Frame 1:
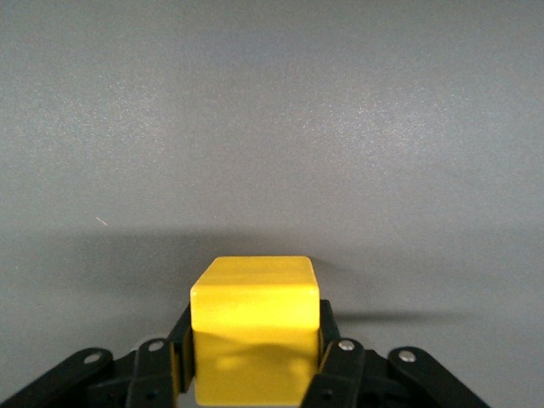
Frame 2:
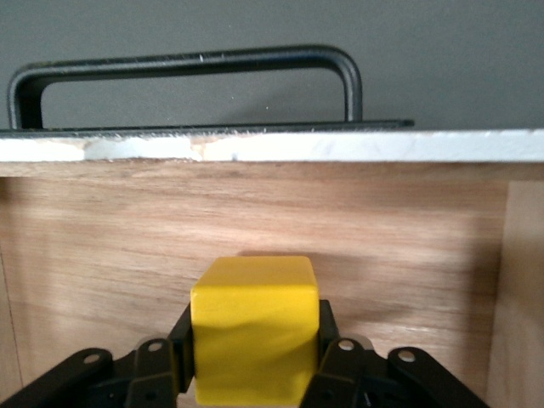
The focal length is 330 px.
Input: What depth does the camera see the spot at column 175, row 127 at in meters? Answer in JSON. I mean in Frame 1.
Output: {"answer_m": 0.167}
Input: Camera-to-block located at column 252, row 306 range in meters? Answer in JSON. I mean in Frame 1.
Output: {"answer_m": 0.121}
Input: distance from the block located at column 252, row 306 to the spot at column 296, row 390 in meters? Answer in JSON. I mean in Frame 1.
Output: {"answer_m": 0.037}
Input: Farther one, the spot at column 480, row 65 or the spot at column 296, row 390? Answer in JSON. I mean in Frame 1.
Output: {"answer": "spot at column 480, row 65"}
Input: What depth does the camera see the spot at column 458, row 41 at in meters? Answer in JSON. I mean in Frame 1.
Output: {"answer_m": 0.161}
